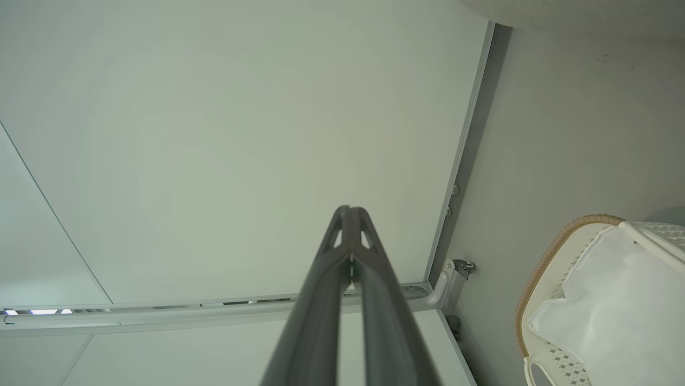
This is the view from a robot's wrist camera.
1. From the point at <503, 100>, how far is the point at <427, 240>? [inches] Format: JSON
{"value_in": 19.6}
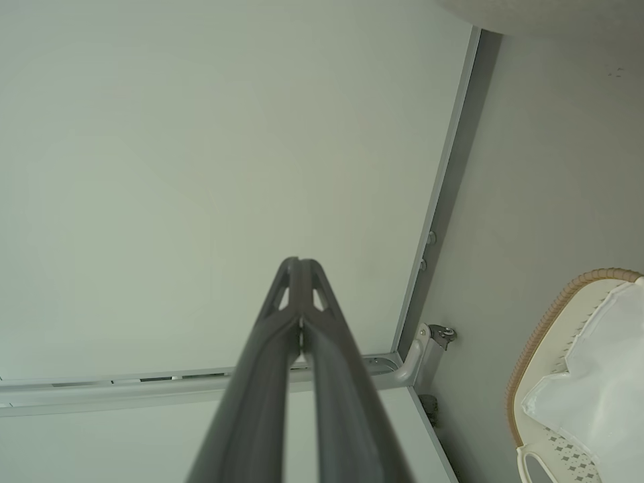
2. From the point at <235, 28>, how far is the point at <587, 348>? [inches] Format: JSON
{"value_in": 27.8}
